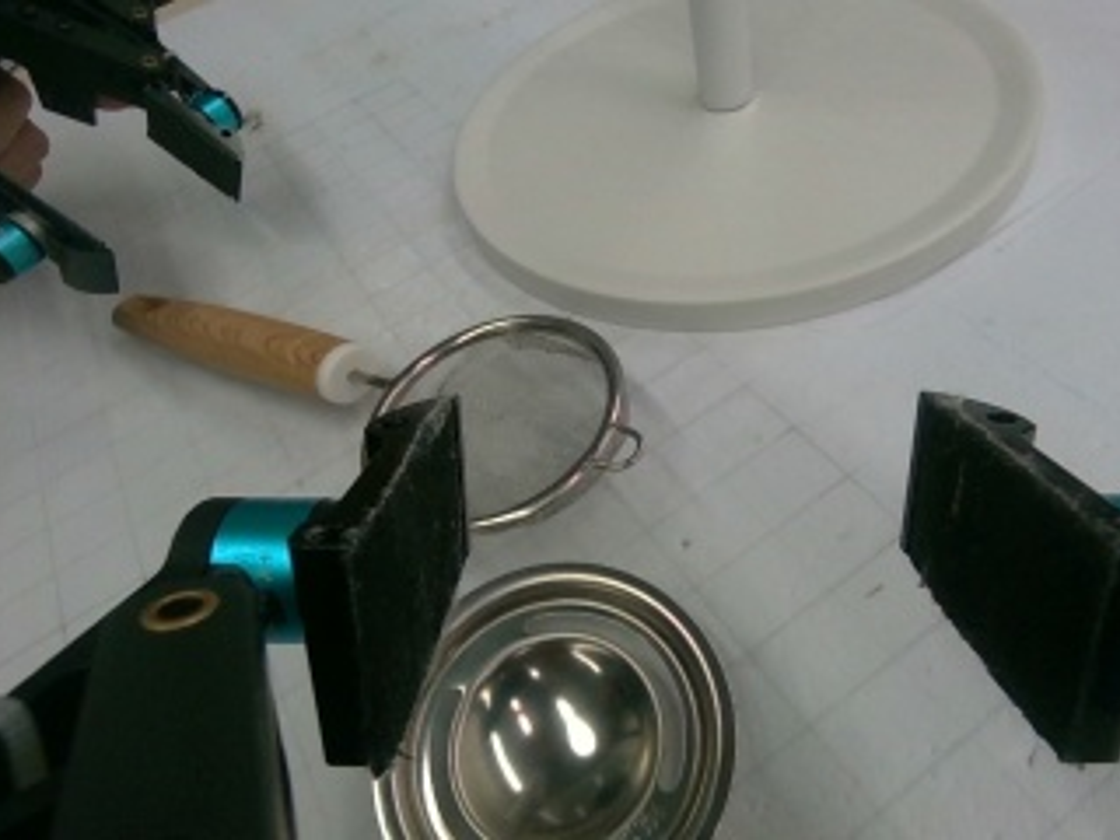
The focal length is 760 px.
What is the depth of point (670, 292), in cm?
22.0
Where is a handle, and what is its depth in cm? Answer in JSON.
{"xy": [267, 351], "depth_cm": 22.5}
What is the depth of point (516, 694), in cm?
15.8
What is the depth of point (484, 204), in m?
0.265
